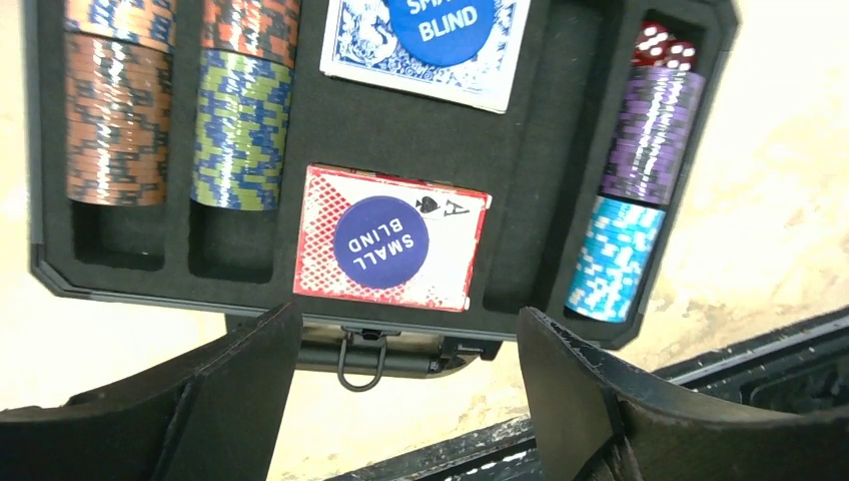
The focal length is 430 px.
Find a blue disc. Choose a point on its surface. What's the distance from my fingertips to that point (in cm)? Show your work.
Where the fingertips would meet: at (407, 315), depth ≈ 14.8 cm
Blue disc: at (444, 27), depth ≈ 19.4 cm
Ahead = object depth − fingertip depth = 19.4 − 14.8 = 4.6 cm
Right of the fingertips ≈ 1.4 cm
Down from the fingertips ≈ -12.2 cm
Distance = √(ahead² + right² + down²) = √(4.6² + 1.4² + (-12.2)²) = 13.1 cm
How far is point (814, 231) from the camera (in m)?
0.339
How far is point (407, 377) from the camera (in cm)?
29.3
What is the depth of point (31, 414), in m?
0.053
